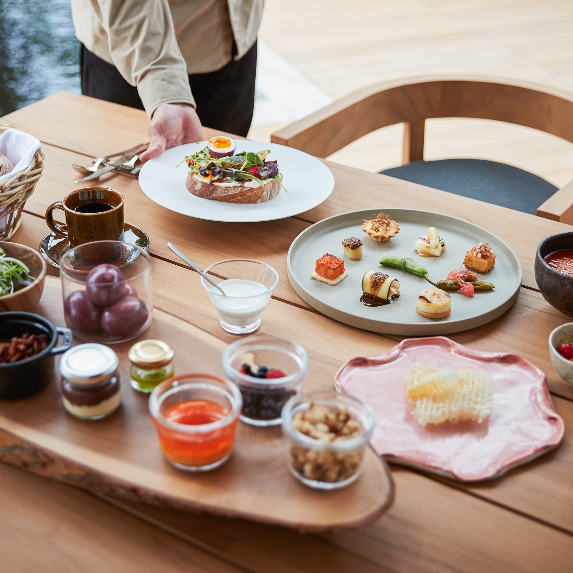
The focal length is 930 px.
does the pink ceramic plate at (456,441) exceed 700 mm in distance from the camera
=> Yes
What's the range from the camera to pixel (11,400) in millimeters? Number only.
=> 930
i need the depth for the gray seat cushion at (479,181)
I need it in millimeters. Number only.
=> 1723
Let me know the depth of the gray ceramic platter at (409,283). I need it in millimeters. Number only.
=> 1168
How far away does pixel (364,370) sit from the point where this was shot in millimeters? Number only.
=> 1012
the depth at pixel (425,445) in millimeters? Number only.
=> 917
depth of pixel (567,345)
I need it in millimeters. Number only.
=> 1014
